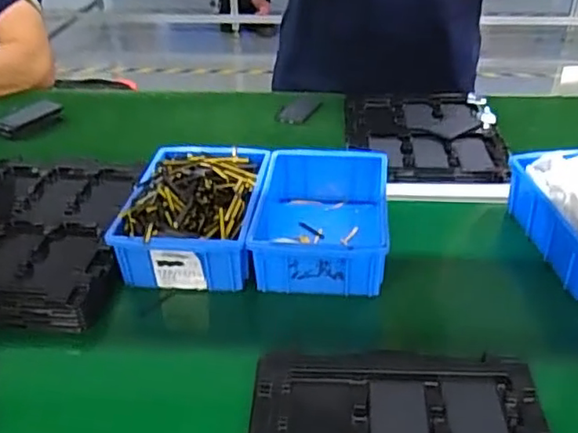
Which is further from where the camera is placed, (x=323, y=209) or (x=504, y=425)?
(x=323, y=209)

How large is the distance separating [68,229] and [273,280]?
24.4cm

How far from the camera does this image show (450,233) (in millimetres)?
1178

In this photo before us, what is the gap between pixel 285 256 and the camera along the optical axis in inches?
22.95

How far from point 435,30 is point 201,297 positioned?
0.595m

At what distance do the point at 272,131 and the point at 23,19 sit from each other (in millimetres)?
506

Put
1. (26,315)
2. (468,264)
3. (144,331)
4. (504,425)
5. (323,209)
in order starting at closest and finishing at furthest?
(504,425) < (26,315) < (144,331) < (323,209) < (468,264)

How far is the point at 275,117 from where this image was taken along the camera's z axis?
38.23 inches

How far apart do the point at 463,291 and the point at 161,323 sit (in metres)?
0.634

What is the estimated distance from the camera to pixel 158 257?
0.599 meters

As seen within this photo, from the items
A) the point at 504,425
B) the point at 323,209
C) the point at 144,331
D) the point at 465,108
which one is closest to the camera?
the point at 504,425

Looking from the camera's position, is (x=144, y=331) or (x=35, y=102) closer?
(x=144, y=331)

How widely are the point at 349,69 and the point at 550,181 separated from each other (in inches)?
20.45

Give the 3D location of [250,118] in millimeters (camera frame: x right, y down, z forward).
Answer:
(-59, -149, 971)

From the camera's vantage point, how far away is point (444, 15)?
942mm

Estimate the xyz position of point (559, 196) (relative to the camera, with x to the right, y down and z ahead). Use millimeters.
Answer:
(277, -20, 625)

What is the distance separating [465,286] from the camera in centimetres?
108.8

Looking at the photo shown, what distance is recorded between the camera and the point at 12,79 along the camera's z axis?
3.655ft

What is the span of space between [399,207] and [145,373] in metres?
0.677

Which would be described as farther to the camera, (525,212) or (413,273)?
(413,273)

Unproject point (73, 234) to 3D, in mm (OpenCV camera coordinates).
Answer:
(-238, 22, 686)

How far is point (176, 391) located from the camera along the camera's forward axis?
2.222 feet

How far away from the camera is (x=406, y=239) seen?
47.24 inches
